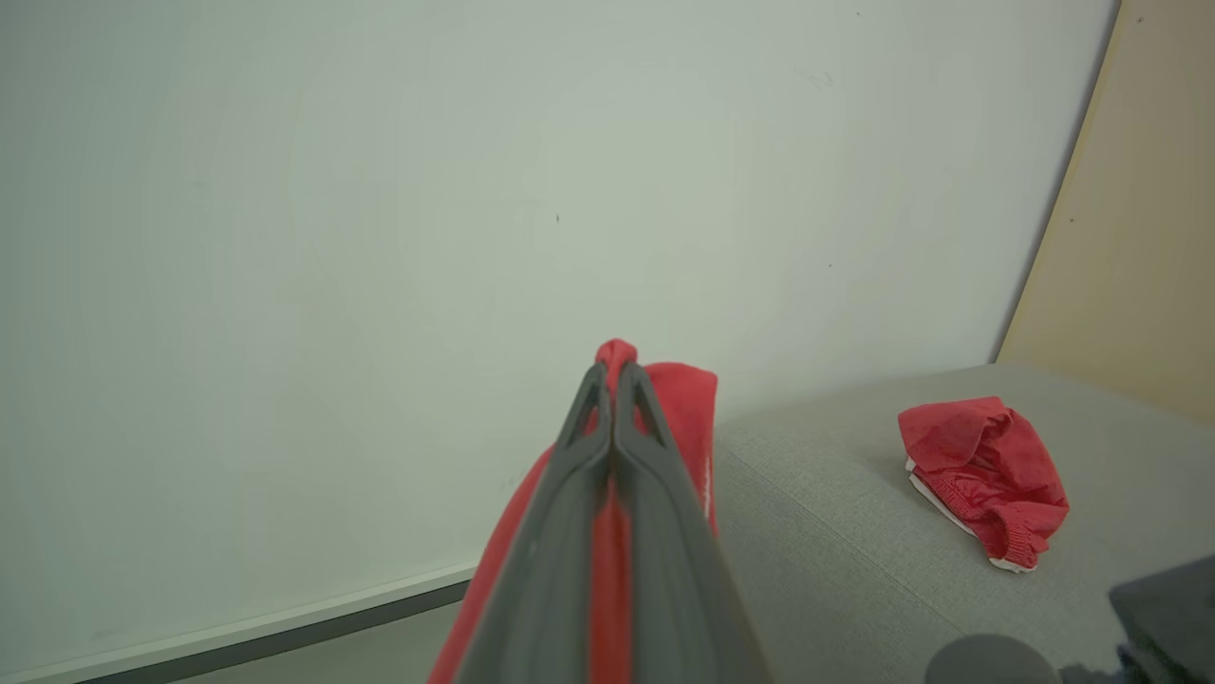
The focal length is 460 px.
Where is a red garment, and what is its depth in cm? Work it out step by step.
Location: (976, 449)
Edge pixels: (948, 507), (1033, 430)
Span in the image = sqrt((1033 - 948)^2 + (507 - 430)^2) = 115 px
Physical span: about 11.8 cm
Distance from the camera = focal length * physical span / span in the image = 460 * 11.8 / 115 = 47.2 cm
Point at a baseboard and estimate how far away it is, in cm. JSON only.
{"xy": [200, 652], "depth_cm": 56.2}
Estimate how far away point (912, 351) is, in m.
1.15
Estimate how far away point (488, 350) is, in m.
0.62
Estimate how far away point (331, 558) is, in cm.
61.8
